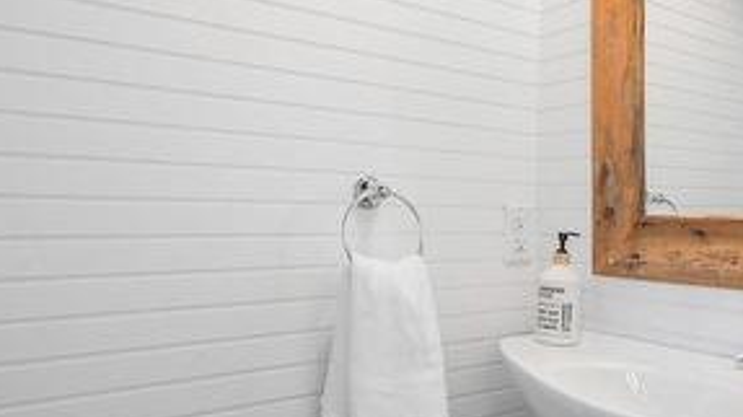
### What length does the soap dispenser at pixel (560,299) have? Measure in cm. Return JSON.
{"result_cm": 18.7}

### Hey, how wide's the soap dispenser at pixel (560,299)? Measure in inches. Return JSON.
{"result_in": 2.7}

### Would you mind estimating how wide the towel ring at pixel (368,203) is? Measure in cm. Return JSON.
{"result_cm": 13.5}

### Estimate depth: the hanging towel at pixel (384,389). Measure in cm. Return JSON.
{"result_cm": 100.3}

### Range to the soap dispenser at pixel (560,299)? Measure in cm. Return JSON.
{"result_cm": 115.9}

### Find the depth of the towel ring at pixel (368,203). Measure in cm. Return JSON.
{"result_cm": 110.6}

